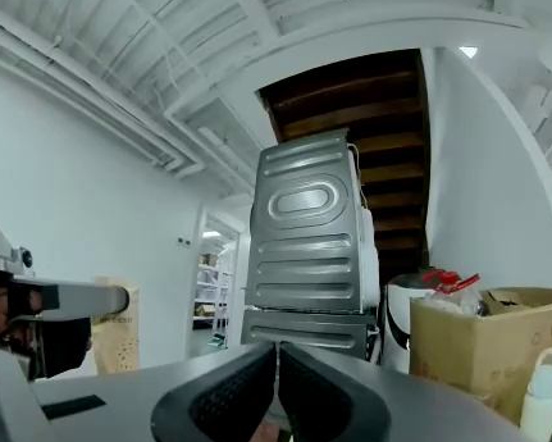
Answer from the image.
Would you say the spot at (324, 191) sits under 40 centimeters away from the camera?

no

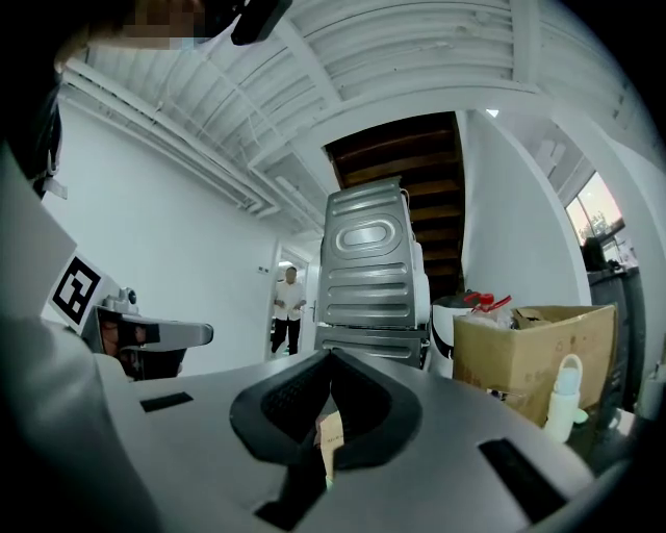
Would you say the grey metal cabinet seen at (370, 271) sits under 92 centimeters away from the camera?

yes

